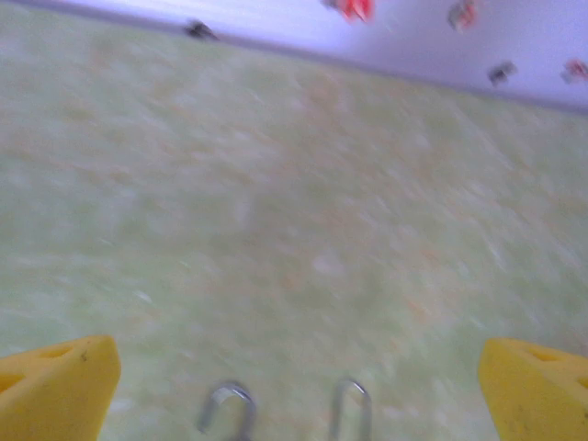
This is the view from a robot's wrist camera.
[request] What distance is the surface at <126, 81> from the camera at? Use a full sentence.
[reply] Along the camera's viewing axis, the surface at <126, 81> is 41.8 centimeters out.
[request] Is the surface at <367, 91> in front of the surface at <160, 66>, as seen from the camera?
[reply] no
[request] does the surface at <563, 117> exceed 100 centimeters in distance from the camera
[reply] no
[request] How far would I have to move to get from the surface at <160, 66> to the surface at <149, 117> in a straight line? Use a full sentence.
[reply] The real-world distance between the surface at <160, 66> and the surface at <149, 117> is approximately 8.2 centimeters.
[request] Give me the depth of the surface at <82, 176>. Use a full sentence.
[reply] The depth of the surface at <82, 176> is 35.2 centimeters.
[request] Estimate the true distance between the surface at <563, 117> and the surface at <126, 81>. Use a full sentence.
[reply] As the crow flies, the surface at <563, 117> to the surface at <126, 81> is 69.6 centimeters.
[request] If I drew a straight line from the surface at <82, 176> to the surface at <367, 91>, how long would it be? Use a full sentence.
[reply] The vector from the surface at <82, 176> to the surface at <367, 91> has a length of 38.3 centimeters.
